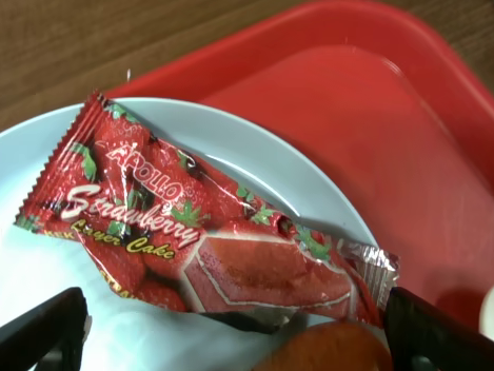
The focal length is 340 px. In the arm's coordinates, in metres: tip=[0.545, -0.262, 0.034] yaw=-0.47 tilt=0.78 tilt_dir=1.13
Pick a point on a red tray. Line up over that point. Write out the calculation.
Red tray: at (339, 73)
Where the gripper would land: (236, 304)
Gap right in the image ≈ 0.047 m
Gap up in the image ≈ 0.100 m
Image right, in the arm's axes = (cos(yaw), sin(yaw)) = (cos(-0.47), sin(-0.47)) = (0.892, -0.453)
Image up, in the arm's axes = (-sin(yaw), cos(yaw)) = (0.453, 0.892)
Move = gap right * image right + gap up * image up = 0.047 * (0.892, -0.453) + 0.100 * (0.453, 0.892) = (0.087, 0.068) m
Goal = tip + move = (0.545, -0.262) + (0.087, 0.068) = (0.632, -0.194) m
Length of the move = sqrt(0.087^2 + 0.068^2) = 0.110 m
Lined up before the move (within 0.02 m)? 0.110 >= 0.02, so no
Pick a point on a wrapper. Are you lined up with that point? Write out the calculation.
Wrapper: at (194, 248)
Where the gripper would land: (236, 304)
Gap right in the image ≈ -0.014 m
Gap up in the image ≈ 0.018 m
Image right, in the arm's axes = (cos(yaw), sin(yaw)) = (cos(-0.47), sin(-0.47)) = (0.892, -0.453)
Image up, in the arm's axes = (-sin(yaw), cos(yaw)) = (0.453, 0.892)
Move = gap right * image right + gap up * image up = -0.014 * (0.892, -0.453) + 0.018 * (0.453, 0.892) = (-0.004, 0.022) m
Goal = tip + move = (0.545, -0.262) + (-0.004, 0.022) = (0.541, -0.240) m
Length of the move = sqrt((-0.004)^2 + 0.022^2) = 0.022 m
Lined up (within 0.02 m)? 0.022 >= 0.02, so no
